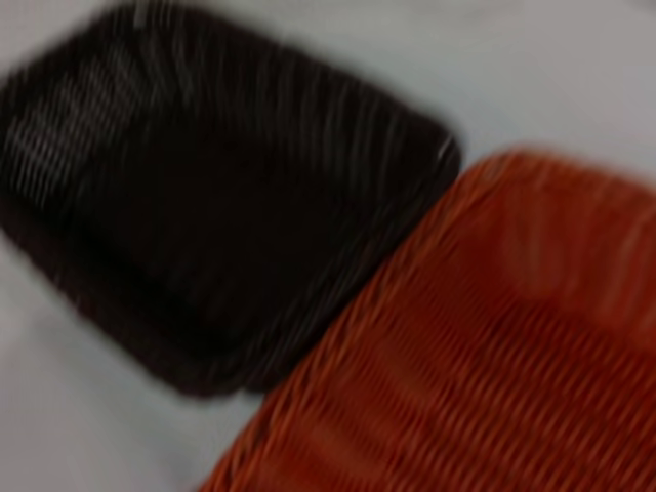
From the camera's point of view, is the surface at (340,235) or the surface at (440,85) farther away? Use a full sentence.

Between the surface at (440,85) and the surface at (340,235), the one lying at greater depth is the surface at (440,85).

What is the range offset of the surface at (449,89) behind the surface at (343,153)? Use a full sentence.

The surface at (449,89) is more remote from the camera than the surface at (343,153) by 2.4 in.

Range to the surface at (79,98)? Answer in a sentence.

The distance between the camera and the surface at (79,98) comes out to 17.4 in.

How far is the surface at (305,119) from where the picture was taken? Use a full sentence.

From the viewpoint of this photo, the surface at (305,119) is 16.0 in away.

